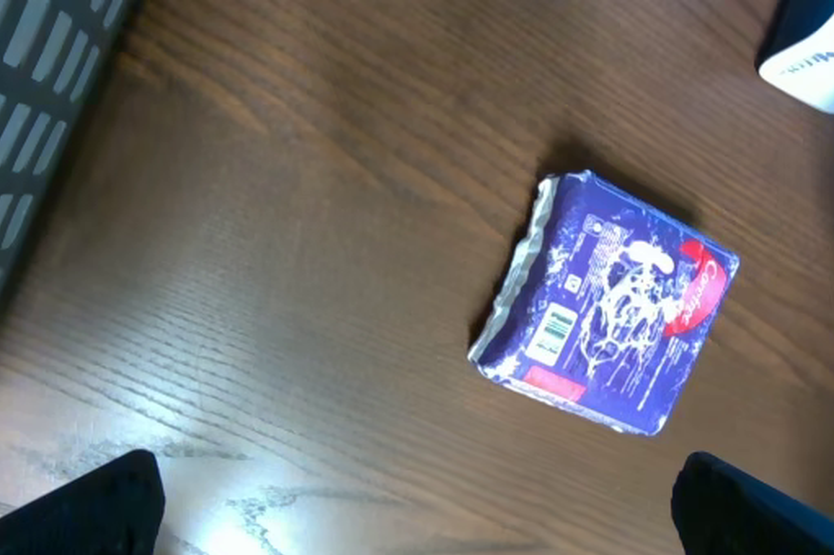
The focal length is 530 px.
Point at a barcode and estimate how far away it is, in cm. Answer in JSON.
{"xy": [550, 337], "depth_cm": 29.6}
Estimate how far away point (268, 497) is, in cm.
32.8
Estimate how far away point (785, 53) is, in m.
0.343
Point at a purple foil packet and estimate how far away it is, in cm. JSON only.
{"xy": [619, 276], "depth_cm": 30.0}
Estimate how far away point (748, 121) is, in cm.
37.3
